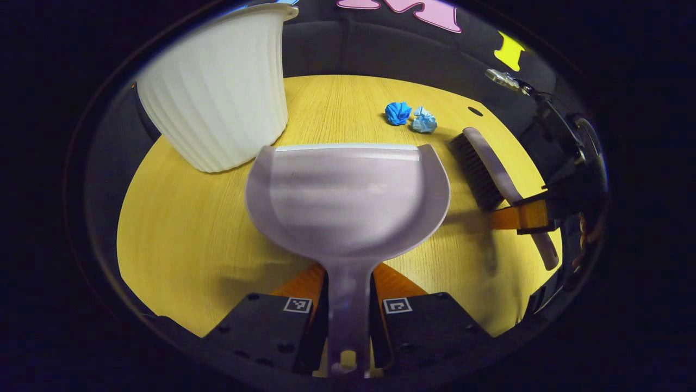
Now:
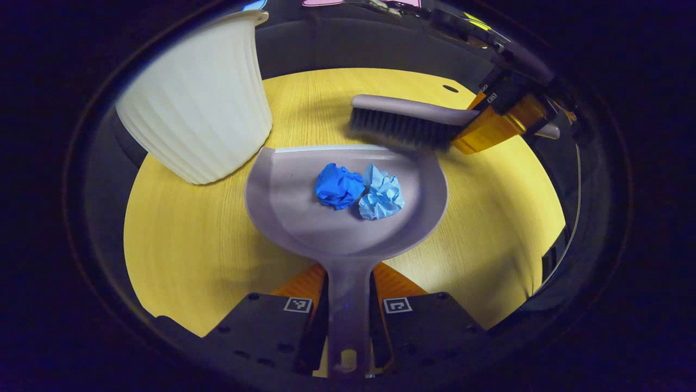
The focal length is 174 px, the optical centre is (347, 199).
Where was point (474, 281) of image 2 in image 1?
hidden
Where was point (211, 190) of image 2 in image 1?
[215, 179]
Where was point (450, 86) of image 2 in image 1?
[475, 108]
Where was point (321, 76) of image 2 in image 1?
[346, 81]
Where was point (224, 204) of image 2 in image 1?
[226, 196]
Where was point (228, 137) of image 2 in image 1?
[240, 129]
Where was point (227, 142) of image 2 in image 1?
[238, 134]
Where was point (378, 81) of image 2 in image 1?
[401, 93]
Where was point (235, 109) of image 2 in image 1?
[252, 103]
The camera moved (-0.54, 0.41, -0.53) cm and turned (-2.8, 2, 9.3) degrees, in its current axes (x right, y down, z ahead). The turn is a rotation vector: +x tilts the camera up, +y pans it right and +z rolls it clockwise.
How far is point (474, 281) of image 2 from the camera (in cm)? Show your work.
Same point in image 1: hidden, so can't triangulate
Depth by eye ≈ 13.7 cm
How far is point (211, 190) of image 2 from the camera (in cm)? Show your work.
Same point in image 1: (215, 179)
Lens distortion: too large to triangulate
Depth by eye ≈ 19.6 cm
